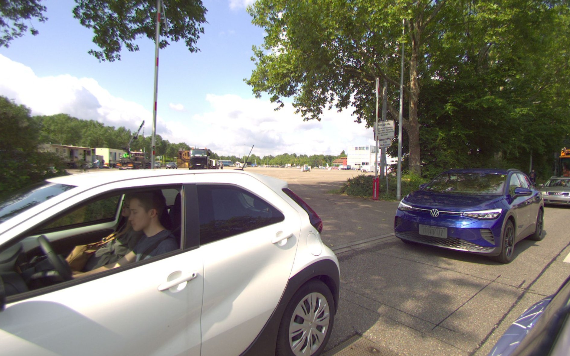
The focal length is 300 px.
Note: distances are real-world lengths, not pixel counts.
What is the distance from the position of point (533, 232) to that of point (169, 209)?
7338 mm

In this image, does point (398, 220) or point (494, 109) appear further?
point (494, 109)

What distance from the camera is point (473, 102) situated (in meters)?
17.0

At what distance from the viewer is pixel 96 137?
61088 millimetres

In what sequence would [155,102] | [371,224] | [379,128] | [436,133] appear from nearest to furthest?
1. [155,102]
2. [371,224]
3. [379,128]
4. [436,133]

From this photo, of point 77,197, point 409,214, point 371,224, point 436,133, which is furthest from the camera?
point 436,133

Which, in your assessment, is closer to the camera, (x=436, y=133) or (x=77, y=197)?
(x=77, y=197)

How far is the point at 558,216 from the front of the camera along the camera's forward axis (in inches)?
419

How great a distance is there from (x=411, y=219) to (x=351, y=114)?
667 inches

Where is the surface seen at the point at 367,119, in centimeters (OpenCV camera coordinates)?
(659, -447, 2405)

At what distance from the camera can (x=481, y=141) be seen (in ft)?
77.2

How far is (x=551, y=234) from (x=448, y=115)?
1391 centimetres

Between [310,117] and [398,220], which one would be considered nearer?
[398,220]

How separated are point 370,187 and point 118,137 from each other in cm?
7448

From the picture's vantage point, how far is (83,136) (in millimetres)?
59822

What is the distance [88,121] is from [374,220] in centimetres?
7692

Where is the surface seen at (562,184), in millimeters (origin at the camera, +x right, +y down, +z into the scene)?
(13364, 321, 14645)

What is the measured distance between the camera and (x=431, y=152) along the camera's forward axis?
1823 cm

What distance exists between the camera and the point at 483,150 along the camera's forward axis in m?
25.2

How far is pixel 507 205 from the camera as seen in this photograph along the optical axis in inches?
196

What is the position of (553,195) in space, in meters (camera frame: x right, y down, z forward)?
(12.41, 0.76, 14.05)

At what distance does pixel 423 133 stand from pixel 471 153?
10.2m

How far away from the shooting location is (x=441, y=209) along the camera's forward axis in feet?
17.1
